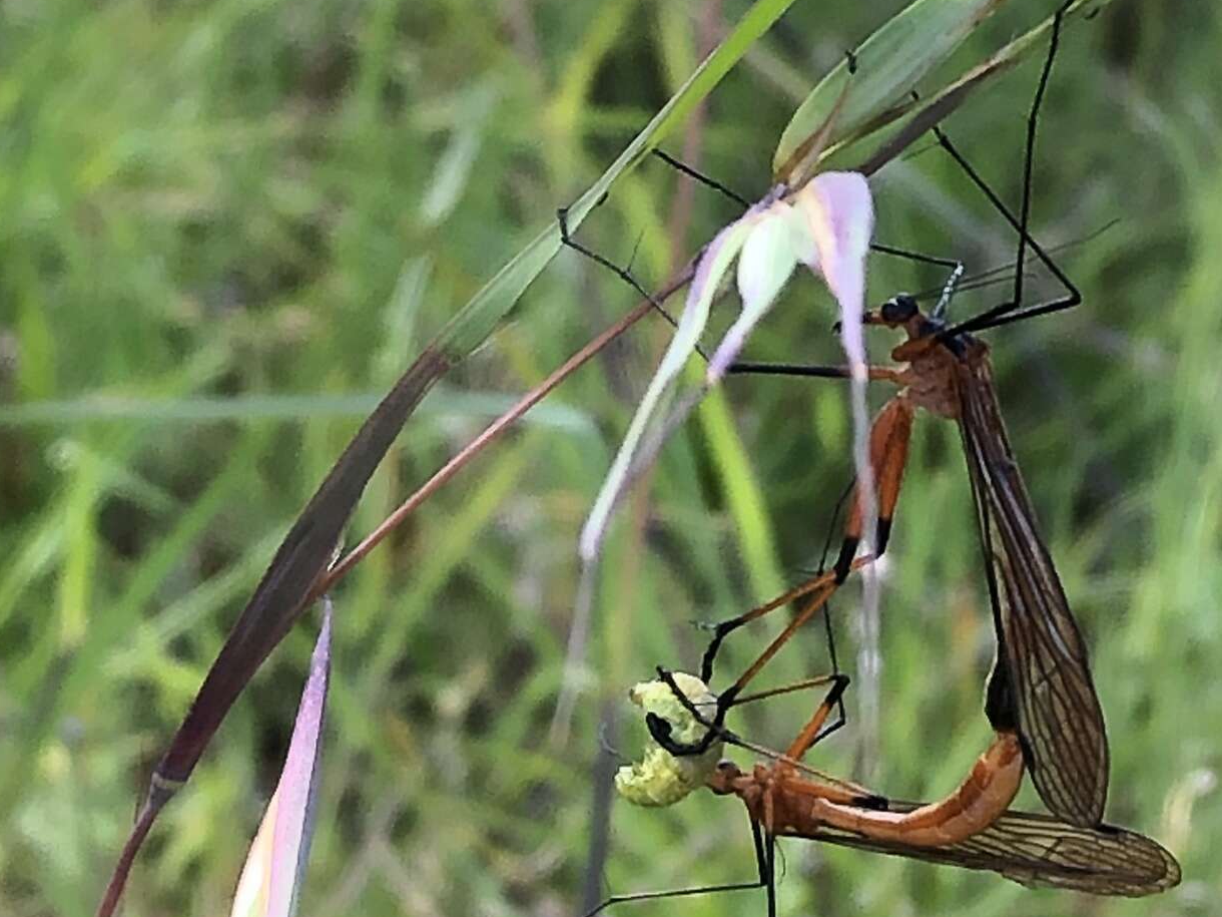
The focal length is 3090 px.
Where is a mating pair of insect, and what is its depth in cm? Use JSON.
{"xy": [1016, 681], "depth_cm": 14.5}
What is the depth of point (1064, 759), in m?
0.149
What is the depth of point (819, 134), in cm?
11.0
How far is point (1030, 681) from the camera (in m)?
0.146
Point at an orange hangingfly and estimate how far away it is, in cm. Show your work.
Location: (870, 815)
Opposite edges: (624, 772), (1178, 870)
Size in the image = sqrt((1178 - 624)^2 + (870 - 772)^2) = 563 px
Physical size: about 2.8 cm
Distance = focal length * physical size / size in the image = 3090 * 2.8 / 563 = 15.4 cm
